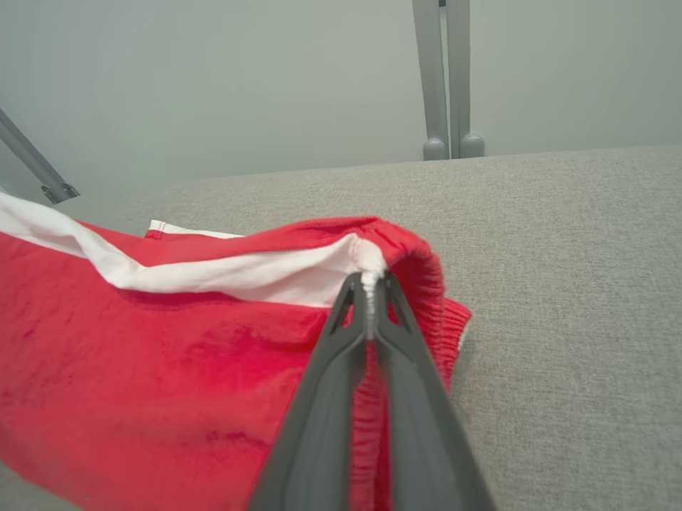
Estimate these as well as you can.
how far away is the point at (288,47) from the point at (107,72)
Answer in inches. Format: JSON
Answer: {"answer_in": 15.2}
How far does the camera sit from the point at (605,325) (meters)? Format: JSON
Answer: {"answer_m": 0.176}
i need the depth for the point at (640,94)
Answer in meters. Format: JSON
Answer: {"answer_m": 0.478}
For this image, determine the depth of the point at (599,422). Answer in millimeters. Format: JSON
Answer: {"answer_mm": 148}
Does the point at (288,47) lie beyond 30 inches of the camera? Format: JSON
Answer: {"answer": false}
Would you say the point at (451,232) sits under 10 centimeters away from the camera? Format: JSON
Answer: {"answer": false}
